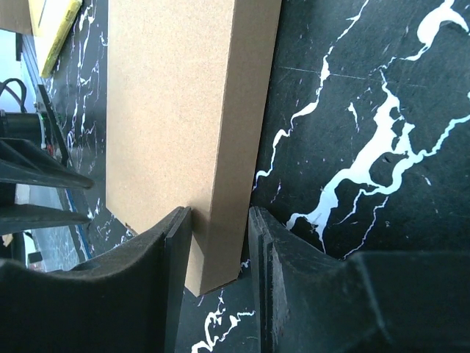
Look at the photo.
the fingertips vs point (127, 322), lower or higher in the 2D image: higher
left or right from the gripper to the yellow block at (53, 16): left
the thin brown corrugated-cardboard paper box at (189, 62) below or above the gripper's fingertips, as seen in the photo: above
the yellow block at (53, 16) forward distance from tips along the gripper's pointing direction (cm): 32
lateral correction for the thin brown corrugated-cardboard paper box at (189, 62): left
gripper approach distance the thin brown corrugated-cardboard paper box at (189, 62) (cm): 5
